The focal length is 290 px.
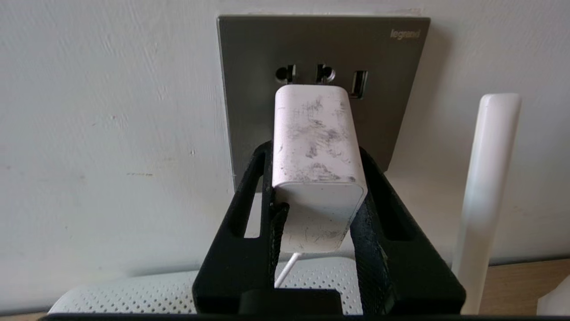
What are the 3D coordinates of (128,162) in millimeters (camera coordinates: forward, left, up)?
(157, 86, 1)

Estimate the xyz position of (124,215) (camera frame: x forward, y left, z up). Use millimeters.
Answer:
(178, 100, -31)

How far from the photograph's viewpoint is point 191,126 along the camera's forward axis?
14.8cm

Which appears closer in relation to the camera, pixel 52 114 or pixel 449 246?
pixel 52 114

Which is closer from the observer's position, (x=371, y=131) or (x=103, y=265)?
(x=371, y=131)

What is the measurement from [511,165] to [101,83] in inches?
9.54

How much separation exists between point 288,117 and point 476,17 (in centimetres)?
10.2

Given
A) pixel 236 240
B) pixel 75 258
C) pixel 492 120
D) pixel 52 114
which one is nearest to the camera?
pixel 236 240

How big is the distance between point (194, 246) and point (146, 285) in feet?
0.133

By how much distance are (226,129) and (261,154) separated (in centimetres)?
4.4

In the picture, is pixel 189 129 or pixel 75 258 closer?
pixel 189 129

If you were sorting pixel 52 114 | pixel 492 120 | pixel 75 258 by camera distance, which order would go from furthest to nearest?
1. pixel 75 258
2. pixel 52 114
3. pixel 492 120

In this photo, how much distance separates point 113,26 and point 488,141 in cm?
15.5

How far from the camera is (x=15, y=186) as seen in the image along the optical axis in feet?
0.518

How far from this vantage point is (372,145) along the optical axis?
15.6 cm

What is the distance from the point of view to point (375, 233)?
3.15 inches

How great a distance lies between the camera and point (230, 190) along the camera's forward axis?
17.5cm

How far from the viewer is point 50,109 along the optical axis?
5.33 inches

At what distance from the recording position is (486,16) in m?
0.132

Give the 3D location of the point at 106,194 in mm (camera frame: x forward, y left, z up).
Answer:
(168, 105, -17)

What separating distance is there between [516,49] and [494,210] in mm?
86

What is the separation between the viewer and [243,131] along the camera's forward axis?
142mm

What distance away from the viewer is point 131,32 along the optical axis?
0.120 meters
